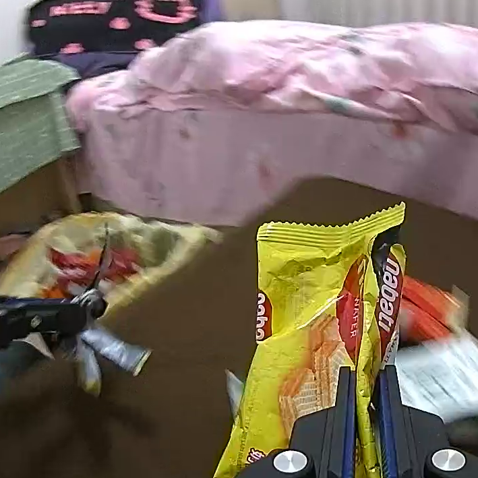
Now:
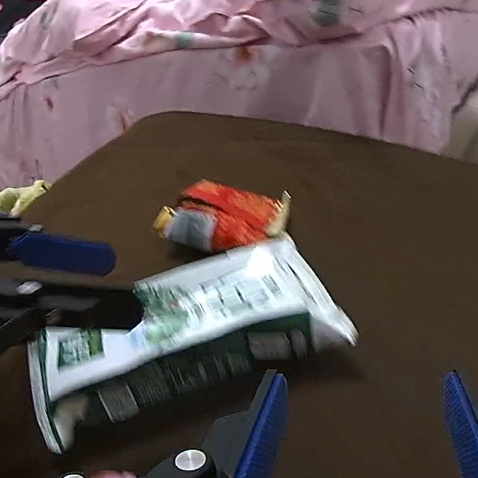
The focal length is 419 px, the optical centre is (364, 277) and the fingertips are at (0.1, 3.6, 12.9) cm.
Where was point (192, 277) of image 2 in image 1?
[396, 363]
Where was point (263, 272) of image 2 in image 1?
[454, 364]
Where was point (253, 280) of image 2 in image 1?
[451, 373]
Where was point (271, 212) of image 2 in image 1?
[448, 307]
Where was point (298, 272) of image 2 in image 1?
out of view
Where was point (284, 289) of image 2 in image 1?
[475, 383]
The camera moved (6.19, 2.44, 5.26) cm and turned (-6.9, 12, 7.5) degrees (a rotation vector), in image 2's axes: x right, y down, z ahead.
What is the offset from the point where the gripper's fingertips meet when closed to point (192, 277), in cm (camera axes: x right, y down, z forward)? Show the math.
In image 1: (396, 363)
Lens distortion: too large to triangulate
Estimated depth ≈ 20.4 cm
Right of the camera ≈ -8.9 cm
Down from the camera ≈ 0.0 cm
From the fingertips = (right, down, depth) - fingertips = (-8.9, 0.0, 20.4) - (0.1, 3.6, 12.9) = (-9.0, -3.6, 7.5) cm
Would closing now pinch that exact spot? no
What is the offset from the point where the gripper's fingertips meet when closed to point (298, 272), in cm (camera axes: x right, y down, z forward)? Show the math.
In image 1: out of view, so can't triangulate
Estimated depth ≈ 21.7 cm
Right of the camera = (x - centre x) × depth / focal length = (298 - 364) × 21.7 / 419 = -3.4 cm
Down from the camera = (y - centre y) × depth / focal length = (272 - 277) × 21.7 / 419 = -0.3 cm
From the fingertips = (right, down, depth) - fingertips = (-3.4, -0.3, 21.7) - (0.1, 3.6, 12.9) = (-3.5, -3.9, 8.8) cm
Would closing now pinch that exact spot? no
